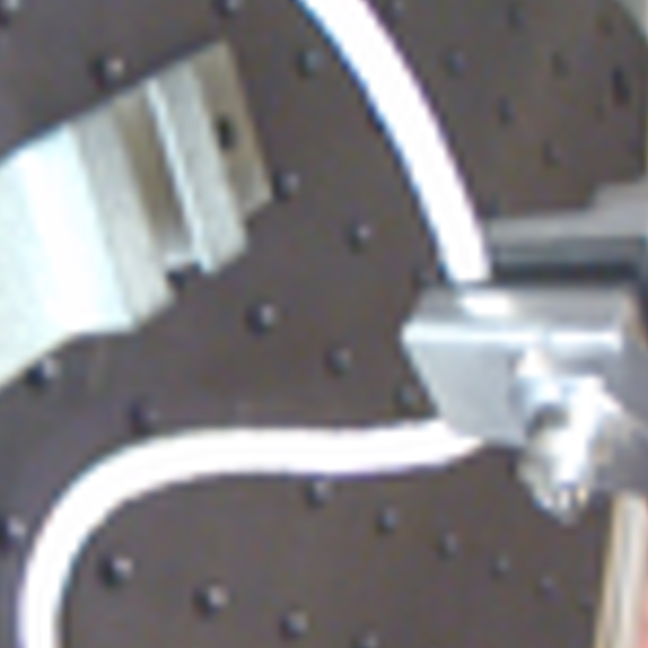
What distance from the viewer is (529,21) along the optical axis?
282mm

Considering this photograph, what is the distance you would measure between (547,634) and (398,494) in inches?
3.09

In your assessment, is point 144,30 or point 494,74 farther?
point 494,74

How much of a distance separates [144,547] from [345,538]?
57mm

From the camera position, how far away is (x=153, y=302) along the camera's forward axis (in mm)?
159

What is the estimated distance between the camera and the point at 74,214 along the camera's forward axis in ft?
0.52

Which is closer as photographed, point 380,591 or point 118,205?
point 118,205

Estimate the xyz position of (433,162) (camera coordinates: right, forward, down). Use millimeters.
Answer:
(17, 141, -19)

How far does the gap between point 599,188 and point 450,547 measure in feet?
0.37

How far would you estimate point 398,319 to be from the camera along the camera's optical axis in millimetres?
238

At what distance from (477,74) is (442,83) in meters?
0.02

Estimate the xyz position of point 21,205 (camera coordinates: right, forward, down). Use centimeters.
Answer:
(-5.8, 16.9, -1.7)

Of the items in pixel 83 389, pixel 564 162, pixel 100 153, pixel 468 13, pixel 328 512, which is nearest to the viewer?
pixel 100 153

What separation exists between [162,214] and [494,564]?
0.14 m

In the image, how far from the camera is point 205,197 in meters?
0.17

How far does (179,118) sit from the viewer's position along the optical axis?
0.17m

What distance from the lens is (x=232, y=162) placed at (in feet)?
0.66

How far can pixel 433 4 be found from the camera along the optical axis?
25.1 cm

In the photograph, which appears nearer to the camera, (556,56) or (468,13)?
(468,13)

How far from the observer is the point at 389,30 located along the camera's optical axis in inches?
9.42

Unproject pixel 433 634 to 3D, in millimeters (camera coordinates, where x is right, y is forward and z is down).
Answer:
(30, 244, 63)

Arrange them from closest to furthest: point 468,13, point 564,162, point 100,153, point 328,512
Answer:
point 100,153 → point 328,512 → point 468,13 → point 564,162
